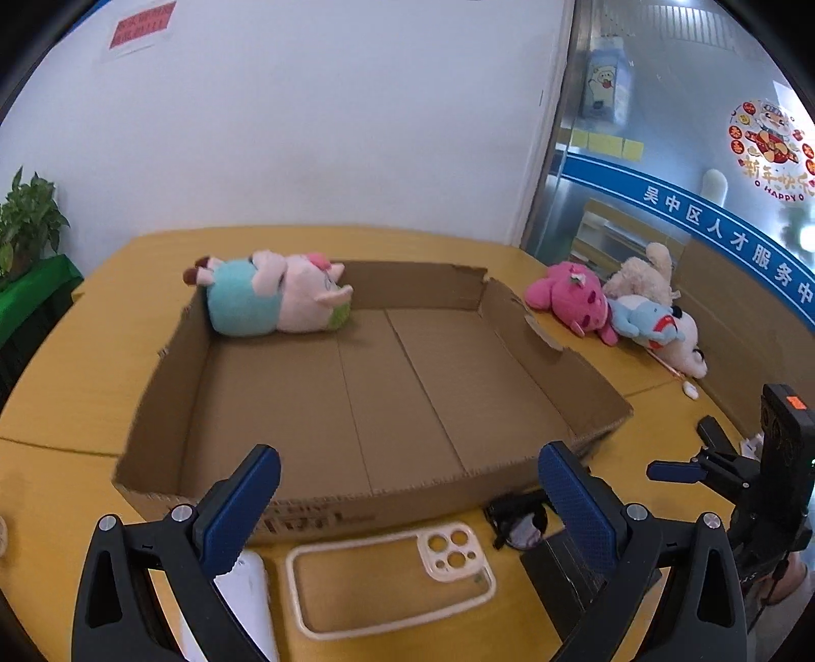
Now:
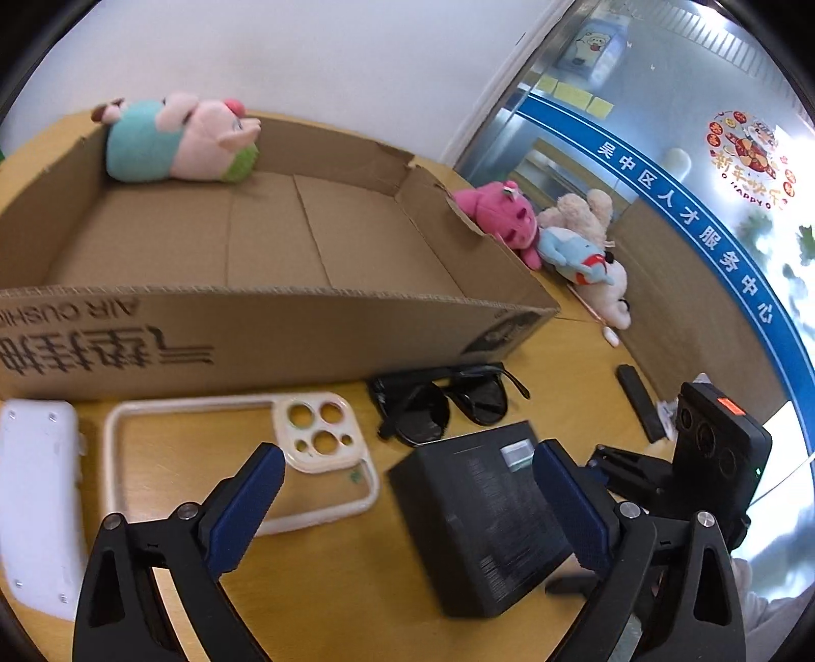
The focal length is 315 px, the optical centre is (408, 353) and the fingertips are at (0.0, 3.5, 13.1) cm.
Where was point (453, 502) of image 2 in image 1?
[556, 589]
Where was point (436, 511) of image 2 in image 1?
[537, 596]
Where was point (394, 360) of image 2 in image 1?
[503, 492]
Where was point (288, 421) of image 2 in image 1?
[429, 548]
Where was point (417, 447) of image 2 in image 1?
[524, 551]
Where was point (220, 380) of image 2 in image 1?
[376, 525]
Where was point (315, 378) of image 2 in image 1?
[445, 512]
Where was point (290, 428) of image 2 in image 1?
[430, 553]
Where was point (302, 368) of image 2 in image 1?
[438, 512]
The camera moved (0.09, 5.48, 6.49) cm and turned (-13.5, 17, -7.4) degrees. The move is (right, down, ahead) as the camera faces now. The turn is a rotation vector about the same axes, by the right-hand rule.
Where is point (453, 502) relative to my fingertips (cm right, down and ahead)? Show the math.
Match in image 1: (556, 589)
Lens distortion: too large to triangulate
Depth by eye: about 14.3 cm
Right of the camera: about 2.2 cm
Down from the camera: about 7.4 cm
Offset = (right, down, depth) - fingertips = (2.2, 7.4, 14.3) - (0.0, 3.5, 13.1) = (2.2, 3.9, 1.2) cm
Between the fingers? no
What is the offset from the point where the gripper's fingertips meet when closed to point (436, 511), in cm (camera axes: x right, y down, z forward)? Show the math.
Match in image 1: (537, 596)
Lens distortion: too large to triangulate
Depth by eye: about 14.1 cm
Right of the camera: about 1.4 cm
Down from the camera: about 7.8 cm
Offset = (right, down, depth) - fingertips = (1.4, 7.8, 14.1) - (0.0, 3.5, 13.1) = (1.4, 4.3, 1.0) cm
Between the fingers? no
